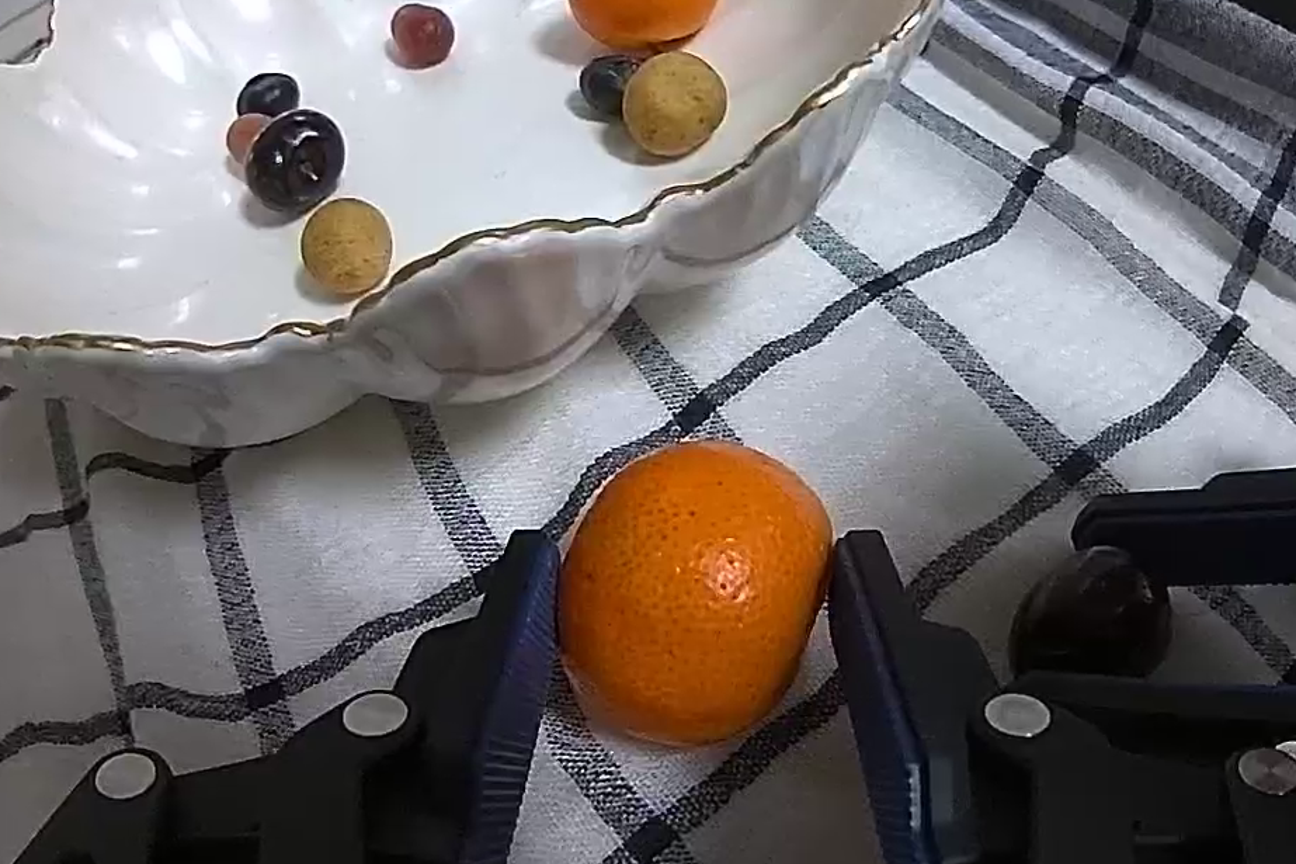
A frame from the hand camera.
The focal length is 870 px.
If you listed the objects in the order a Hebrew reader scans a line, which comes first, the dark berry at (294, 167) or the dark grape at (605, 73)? the dark grape
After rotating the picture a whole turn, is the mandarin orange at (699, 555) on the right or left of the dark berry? right
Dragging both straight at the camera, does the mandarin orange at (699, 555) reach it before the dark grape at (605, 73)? yes
